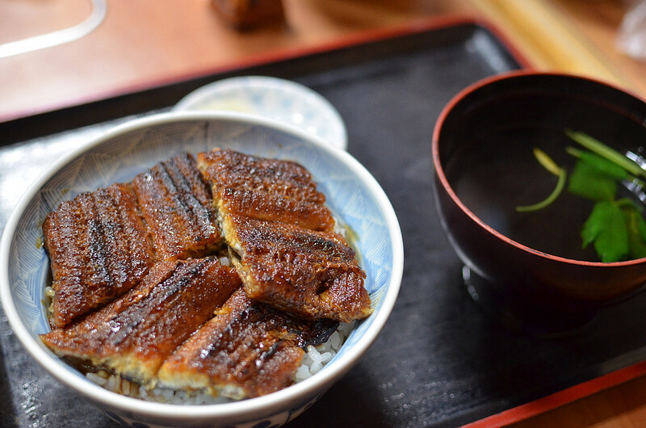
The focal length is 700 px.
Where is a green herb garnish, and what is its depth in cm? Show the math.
Pixel: (559, 183)
Edge pixels: (539, 209), (551, 157)
Size in the image = sqrt((551 - 539)^2 + (209 - 157)^2) = 53 px
True size ≈ 2.6 cm
Distance = focal length * true size / size in the image = 700 * 2.6 / 53 = 34.3 cm
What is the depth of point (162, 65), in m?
0.43
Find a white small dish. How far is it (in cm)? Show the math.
Pixel: (271, 105)
Edge pixels: (194, 90), (342, 119)
Size in the image = sqrt((342 - 194)^2 + (119 - 90)^2) = 151 px
True size ≈ 8.7 cm
Distance = focal length * true size / size in the image = 700 * 8.7 / 151 = 40.3 cm
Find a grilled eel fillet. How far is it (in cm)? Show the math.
Pixel: (147, 318)
Edge pixels: (60, 355), (234, 271)
Size in the image = sqrt((234 - 60)^2 + (355 - 271)^2) = 193 px
True size ≈ 7.1 cm
Distance = focal length * true size / size in the image = 700 * 7.1 / 193 = 25.8 cm
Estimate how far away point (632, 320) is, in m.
0.32
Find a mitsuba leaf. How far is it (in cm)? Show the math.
Pixel: (606, 232)
Edge pixels: (600, 202), (613, 261)
Size in the image = sqrt((613 - 600)^2 + (261 - 202)^2) = 60 px
True size ≈ 2.7 cm
Distance = focal length * true size / size in the image = 700 * 2.7 / 60 = 31.5 cm
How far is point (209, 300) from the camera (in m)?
0.27
